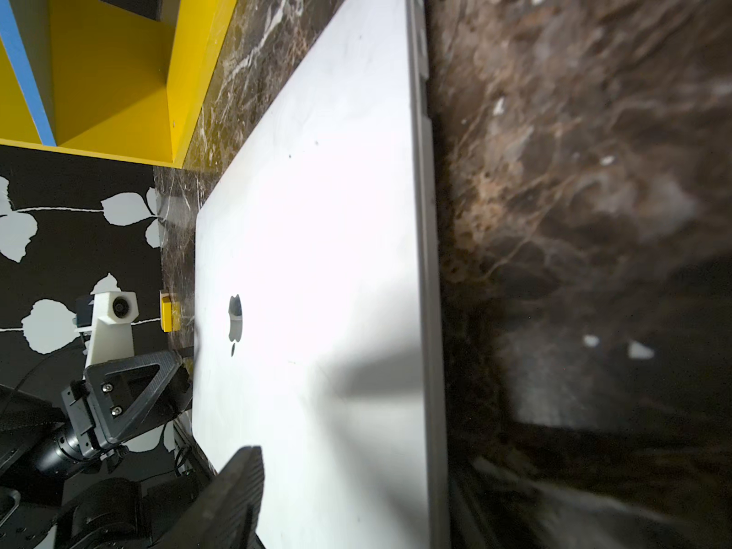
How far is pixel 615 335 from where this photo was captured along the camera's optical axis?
6.8 cm

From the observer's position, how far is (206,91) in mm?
297

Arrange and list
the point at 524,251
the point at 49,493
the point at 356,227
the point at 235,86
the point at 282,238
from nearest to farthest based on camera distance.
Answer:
the point at 524,251 → the point at 356,227 → the point at 282,238 → the point at 235,86 → the point at 49,493

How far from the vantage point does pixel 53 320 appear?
55.4cm

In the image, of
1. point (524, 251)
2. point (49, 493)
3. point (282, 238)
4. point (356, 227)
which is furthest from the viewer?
point (49, 493)

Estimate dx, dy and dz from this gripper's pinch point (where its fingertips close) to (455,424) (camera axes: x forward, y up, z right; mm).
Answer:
(5, 8, 35)

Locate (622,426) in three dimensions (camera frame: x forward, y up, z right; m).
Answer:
(0.068, -0.030, 0.053)

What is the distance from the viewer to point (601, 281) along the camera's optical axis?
0.228ft

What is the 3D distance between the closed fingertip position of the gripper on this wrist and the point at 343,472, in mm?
25

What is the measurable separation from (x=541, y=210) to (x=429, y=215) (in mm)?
28

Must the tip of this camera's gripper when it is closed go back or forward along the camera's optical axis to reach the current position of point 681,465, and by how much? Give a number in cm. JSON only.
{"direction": "back", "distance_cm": 3.2}

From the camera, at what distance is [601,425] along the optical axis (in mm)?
71

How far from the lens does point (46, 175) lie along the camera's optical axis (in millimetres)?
568

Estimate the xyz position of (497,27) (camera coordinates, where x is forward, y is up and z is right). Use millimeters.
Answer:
(83, 59, 33)

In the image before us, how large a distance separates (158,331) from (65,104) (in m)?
0.480

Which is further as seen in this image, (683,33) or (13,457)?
(13,457)

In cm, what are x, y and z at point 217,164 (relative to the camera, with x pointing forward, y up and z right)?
(28.4, 9.7, -14.3)

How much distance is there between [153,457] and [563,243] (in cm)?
87.0

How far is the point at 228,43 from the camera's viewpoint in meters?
0.241

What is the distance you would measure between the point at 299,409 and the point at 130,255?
0.710 metres

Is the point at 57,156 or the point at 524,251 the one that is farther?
the point at 57,156

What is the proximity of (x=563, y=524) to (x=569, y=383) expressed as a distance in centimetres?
3.3

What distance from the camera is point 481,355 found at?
9.1cm

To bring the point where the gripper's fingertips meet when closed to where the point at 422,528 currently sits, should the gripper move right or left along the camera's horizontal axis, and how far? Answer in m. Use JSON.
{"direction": "right", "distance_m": 0.022}

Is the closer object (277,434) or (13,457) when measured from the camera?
(277,434)

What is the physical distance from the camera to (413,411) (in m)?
0.090
